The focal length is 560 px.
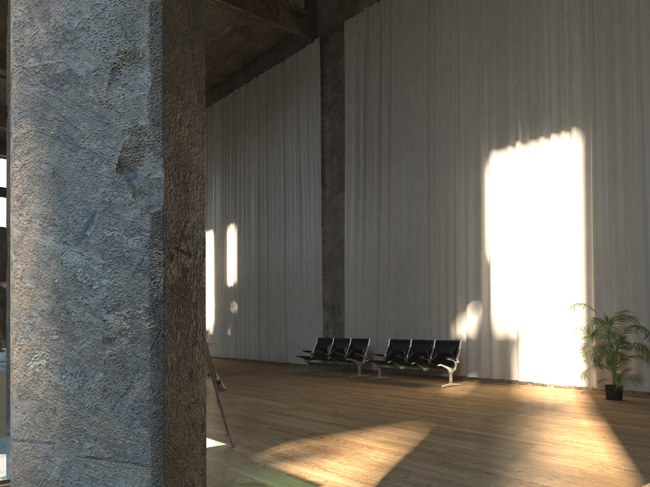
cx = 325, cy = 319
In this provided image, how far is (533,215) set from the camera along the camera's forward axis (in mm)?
9987

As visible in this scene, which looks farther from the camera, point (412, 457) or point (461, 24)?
point (461, 24)

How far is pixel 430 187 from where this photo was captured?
11823mm

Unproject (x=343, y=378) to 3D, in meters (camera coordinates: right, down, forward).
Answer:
(0.40, 1.26, 11.80)

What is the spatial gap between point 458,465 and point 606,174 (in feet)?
22.1

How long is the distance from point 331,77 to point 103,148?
48.1 feet

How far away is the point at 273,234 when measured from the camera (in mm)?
16217

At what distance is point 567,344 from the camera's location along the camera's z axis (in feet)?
31.1

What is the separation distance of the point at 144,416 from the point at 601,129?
9896 mm

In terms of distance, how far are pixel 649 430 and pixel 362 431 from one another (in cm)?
299

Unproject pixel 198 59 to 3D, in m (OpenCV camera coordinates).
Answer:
(-0.31, -0.64, 1.36)

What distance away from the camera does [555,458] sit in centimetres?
465

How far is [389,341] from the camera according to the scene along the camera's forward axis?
1165cm

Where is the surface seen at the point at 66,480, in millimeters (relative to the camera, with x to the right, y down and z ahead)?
(-518, 324, 1119)

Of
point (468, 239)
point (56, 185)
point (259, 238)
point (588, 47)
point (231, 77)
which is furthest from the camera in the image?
point (231, 77)

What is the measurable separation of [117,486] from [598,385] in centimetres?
931

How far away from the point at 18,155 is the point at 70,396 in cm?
50

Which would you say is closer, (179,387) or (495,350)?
(179,387)

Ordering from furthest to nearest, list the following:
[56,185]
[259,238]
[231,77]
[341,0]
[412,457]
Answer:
[231,77] → [259,238] → [341,0] → [412,457] → [56,185]

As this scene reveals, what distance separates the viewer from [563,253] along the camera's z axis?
953 centimetres

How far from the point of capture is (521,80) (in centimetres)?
1018

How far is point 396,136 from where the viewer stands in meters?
12.5

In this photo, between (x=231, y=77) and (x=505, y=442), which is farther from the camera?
(x=231, y=77)
